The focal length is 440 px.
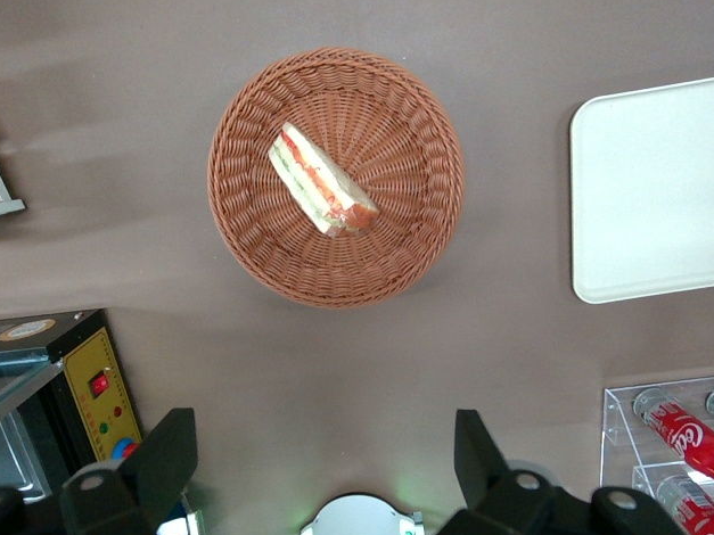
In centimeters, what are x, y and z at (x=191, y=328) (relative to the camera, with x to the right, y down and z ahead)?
(-23.2, 8.6, 62.1)

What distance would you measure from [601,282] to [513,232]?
14.6 cm

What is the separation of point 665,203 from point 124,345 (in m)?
0.758

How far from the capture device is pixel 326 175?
0.457 m

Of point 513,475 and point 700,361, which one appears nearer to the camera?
point 513,475

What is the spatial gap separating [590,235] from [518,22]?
0.276 m

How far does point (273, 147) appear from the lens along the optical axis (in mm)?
515

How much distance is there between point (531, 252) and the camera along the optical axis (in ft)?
1.915

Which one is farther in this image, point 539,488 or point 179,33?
point 179,33

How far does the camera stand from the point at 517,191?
561 millimetres

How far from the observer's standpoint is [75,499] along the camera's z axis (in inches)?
3.87

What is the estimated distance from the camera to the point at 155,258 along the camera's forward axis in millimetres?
592

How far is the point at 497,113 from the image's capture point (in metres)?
0.534

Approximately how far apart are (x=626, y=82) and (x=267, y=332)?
555 millimetres

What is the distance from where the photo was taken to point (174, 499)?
132mm

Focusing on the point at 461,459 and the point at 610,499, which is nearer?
the point at 610,499

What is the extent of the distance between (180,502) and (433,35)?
753mm

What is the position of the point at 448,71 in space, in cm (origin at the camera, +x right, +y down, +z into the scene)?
(10.7, -23.1, 52.1)

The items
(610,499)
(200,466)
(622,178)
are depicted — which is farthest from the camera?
(200,466)

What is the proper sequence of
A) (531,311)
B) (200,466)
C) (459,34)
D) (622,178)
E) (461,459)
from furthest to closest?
(200,466), (531,311), (622,178), (459,34), (461,459)

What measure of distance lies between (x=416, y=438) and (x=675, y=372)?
0.393 metres

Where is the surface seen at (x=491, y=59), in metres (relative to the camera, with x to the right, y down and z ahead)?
(0.157, -0.243, 0.516)

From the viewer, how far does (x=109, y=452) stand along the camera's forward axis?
0.590m
